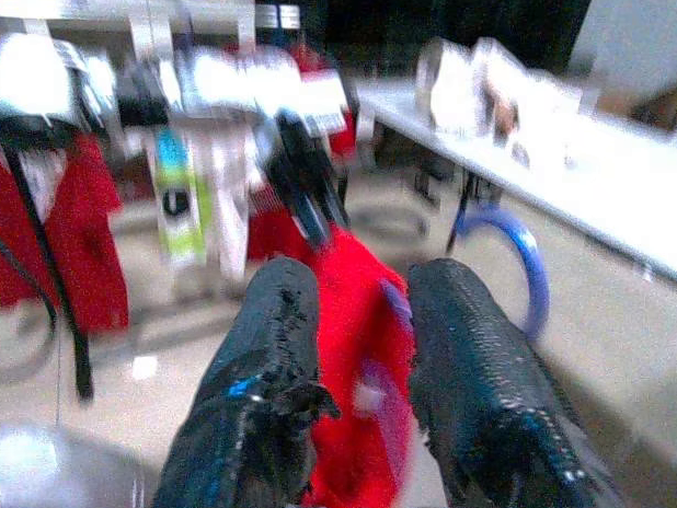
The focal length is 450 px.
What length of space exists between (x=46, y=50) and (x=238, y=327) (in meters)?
0.368

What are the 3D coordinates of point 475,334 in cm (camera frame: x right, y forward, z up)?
(2.1, 6.6, -1.2)

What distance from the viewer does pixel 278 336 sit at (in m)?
0.069

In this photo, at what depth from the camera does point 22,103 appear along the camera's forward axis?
30.8cm

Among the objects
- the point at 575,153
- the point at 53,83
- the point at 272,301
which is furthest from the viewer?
the point at 575,153

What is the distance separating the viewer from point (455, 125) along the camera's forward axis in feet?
3.226

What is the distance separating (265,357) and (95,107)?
35.2 centimetres

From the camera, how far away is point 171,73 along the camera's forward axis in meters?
0.350

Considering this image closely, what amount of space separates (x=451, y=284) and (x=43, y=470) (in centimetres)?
45.5

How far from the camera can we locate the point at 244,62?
37.0 cm

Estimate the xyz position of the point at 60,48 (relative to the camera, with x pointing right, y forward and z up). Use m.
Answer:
(-0.222, 0.342, 0.164)

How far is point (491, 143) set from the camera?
0.956 m

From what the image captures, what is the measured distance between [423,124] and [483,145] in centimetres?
15.2

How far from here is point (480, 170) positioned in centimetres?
87.5

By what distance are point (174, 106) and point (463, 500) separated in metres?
0.360

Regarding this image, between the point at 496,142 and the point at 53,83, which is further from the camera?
the point at 496,142

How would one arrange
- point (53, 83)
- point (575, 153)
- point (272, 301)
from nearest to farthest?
point (272, 301), point (53, 83), point (575, 153)

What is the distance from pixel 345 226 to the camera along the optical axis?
35.6 centimetres

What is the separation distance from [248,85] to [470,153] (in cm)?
66.0

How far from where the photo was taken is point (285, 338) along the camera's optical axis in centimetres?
6.9

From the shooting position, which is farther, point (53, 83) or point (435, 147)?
point (435, 147)

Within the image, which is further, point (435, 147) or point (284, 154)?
point (435, 147)

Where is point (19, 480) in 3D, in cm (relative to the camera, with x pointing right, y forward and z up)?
(-26.3, 35.9, -18.6)
